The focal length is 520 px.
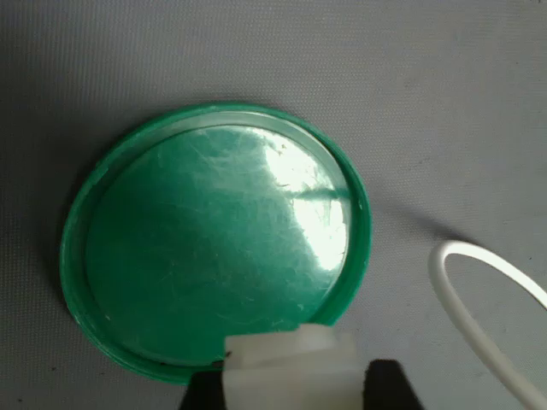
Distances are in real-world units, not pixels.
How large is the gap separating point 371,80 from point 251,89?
0.122 ft

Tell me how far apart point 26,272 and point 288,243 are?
7.4 centimetres

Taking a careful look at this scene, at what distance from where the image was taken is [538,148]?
0.601 feet

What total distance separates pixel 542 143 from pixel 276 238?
0.335ft

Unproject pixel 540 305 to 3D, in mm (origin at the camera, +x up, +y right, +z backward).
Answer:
(-38, 102, -201)

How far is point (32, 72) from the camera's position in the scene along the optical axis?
0.13m

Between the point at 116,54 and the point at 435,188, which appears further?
the point at 435,188

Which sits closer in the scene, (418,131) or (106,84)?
(106,84)

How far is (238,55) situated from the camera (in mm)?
145

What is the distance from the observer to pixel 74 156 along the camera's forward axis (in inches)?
5.50

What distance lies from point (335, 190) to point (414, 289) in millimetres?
62

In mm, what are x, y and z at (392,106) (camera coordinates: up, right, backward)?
(31, 37, -163)

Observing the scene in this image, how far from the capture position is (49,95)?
0.13 meters

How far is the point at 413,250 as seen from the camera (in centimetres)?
18.5

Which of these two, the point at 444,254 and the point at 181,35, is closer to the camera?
the point at 181,35

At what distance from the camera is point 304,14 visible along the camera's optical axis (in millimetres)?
145

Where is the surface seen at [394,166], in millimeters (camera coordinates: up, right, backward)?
(12, 40, -171)

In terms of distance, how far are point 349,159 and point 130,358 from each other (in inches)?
3.44

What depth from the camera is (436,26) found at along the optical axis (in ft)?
0.51

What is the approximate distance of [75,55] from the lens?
13.3 cm

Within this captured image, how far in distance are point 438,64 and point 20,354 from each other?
15.2 cm
